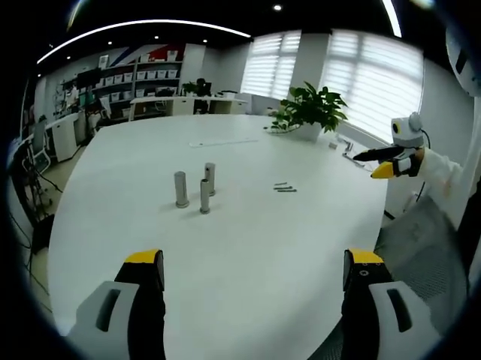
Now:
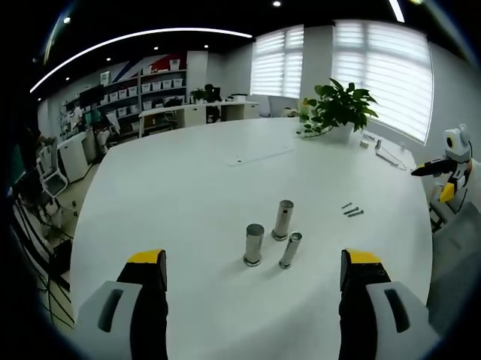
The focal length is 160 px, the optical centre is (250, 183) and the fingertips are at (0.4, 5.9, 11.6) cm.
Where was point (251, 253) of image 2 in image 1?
[181, 199]
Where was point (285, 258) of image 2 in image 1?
[202, 203]
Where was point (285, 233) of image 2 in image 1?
[213, 190]
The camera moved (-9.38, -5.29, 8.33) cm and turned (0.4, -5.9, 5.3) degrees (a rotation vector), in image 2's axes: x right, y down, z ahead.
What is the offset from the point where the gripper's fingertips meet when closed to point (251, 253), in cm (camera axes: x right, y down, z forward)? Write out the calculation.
In image 1: (181, 199)
Lens distortion: too large to triangulate
Depth by eye ≈ 18.2 cm
Right of the camera ≈ 0.1 cm
Down from the camera ≈ 8.6 cm
From the fingertips = (right, down, depth) - fingertips = (0.1, 8.6, 18.2) - (0.4, 5.9, 11.6) = (-0.3, 2.7, 6.6) cm
Is that point where the fingertips would close? no
